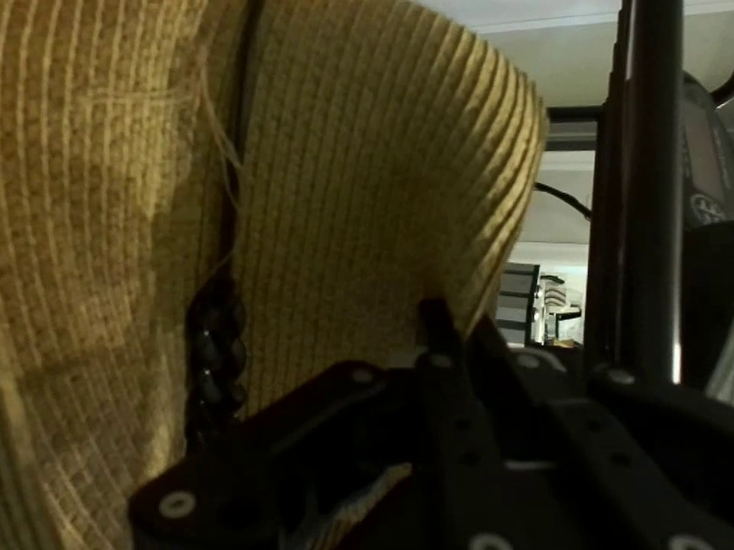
1. Please determine how far apart the spot at 270,390 and the spot at 342,260 are. (Unit: inches)
About 2 in.
2. At what distance from the camera does the spot at 680,63 appear, in inches?
About 7 in.
3. Under 10 in from the camera, the spot at 611,325? Reply YES or NO.
YES.
4. What is the distance between the camera and the spot at 582,443, in inches?
About 4 in.
5. How far is the spot at 492,292 from where the picture was taken, in inches?
About 6 in.
6. the depth at the spot at 293,285, in inches?
About 6 in.
7. How far is the spot at 270,390 from where the picture was taken, in inches?
About 7 in.
